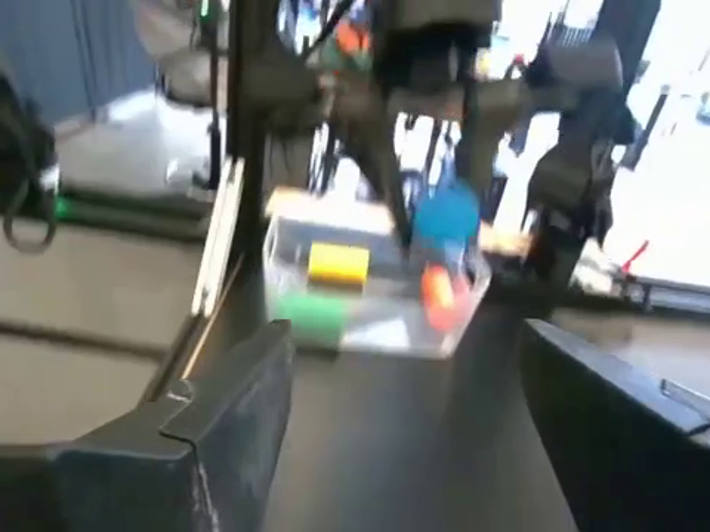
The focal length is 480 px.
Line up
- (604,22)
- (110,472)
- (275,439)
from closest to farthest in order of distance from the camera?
(110,472) → (275,439) → (604,22)

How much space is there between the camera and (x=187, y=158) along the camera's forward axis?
8.767 ft

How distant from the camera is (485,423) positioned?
38.8 cm

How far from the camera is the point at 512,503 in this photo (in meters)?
0.329

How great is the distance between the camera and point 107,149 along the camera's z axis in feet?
8.628

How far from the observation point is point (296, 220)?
0.513 meters

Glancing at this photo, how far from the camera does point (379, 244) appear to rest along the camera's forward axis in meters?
0.526

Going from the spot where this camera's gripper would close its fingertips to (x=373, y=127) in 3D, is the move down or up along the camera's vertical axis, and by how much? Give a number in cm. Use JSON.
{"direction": "up", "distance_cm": 8.7}

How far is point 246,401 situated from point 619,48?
47.9 centimetres

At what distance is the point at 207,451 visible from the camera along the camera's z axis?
0.061m

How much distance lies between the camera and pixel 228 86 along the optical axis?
427 mm

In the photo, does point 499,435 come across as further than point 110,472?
Yes

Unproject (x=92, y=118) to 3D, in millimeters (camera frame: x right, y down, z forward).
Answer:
(-1552, -872, 2869)

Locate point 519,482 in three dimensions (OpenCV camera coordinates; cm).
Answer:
(12.1, 15.8, 34.4)

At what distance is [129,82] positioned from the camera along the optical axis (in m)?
3.149

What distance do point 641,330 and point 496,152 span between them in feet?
1.379

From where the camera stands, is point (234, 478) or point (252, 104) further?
point (252, 104)

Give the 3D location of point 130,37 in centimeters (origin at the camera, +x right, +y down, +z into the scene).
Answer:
(-142.6, -145.8, 307.6)

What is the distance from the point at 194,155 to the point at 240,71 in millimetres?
2496

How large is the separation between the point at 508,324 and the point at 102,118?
10.231 ft

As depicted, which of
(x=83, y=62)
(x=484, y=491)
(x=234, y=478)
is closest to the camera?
(x=234, y=478)

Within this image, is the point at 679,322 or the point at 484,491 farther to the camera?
the point at 679,322

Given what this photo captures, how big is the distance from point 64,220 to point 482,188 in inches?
19.98

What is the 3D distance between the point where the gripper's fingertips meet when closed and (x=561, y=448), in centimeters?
3.6

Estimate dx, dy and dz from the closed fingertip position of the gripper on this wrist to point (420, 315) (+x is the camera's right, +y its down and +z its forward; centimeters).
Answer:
(4.4, 2.6, 31.5)

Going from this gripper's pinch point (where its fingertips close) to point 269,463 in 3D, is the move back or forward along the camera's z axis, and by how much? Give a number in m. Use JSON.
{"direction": "back", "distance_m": 0.022}

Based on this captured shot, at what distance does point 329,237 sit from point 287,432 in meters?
0.226
